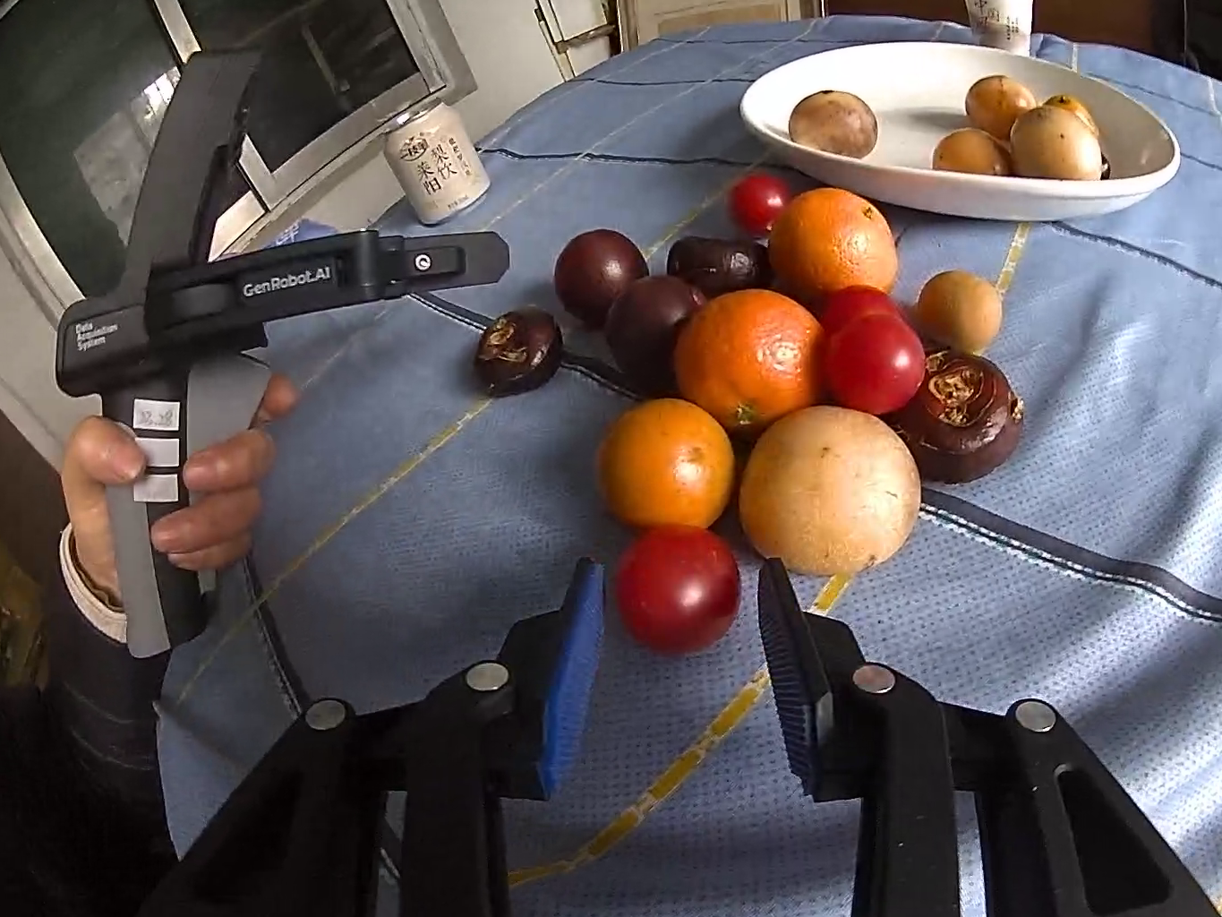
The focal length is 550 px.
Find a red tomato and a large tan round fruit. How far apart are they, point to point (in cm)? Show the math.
Red tomato: pixel (677, 582), depth ~ 11.8 cm
Large tan round fruit: pixel (831, 481), depth ~ 12.5 cm
Difference in the image plane ~ 4.2 cm
Depth difference = 12.5 - 11.8 = 0.7 cm
Straight-line distance = sqrt(difference in the image plane**2 + depth difference**2) = sqrt(4.2**2 + 0.7**2) = 4.3 cm
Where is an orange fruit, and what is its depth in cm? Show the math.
Location: (751, 352)
Edges: (674, 361), (821, 361)
Apparent size = 821 - 674 = 147 px
Real size ~ 4.1 cm
Distance from the camera = focal length * real size / apparent size = 550 * 4.1 / 147 = 15.3 cm
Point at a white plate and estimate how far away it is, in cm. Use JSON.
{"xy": [915, 85], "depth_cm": 31.2}
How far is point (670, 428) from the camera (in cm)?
14.2
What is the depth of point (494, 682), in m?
0.072
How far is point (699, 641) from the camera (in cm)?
11.9
